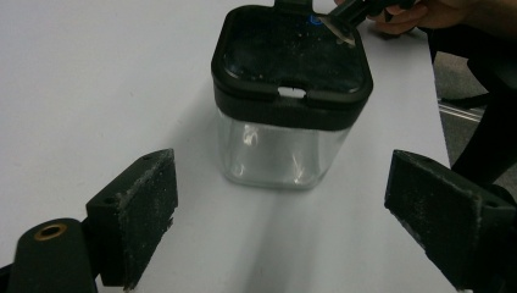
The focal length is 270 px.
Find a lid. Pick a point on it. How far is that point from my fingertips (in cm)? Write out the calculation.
Where the fingertips would meet: at (281, 164), depth ≈ 11.4 cm
Lid: at (288, 48), depth ≈ 12.7 cm
Forward = object depth − fingertip depth = 12.7 − 11.4 = 1.3 cm
Right of the fingertips ≈ 0.5 cm
Down from the fingertips ≈ -5.5 cm
Distance = √(forward² + right² + down²) = √(1.3² + 0.5² + (-5.5)²) = 5.7 cm
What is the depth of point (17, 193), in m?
0.168
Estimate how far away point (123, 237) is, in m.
0.063
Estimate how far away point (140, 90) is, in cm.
22.9
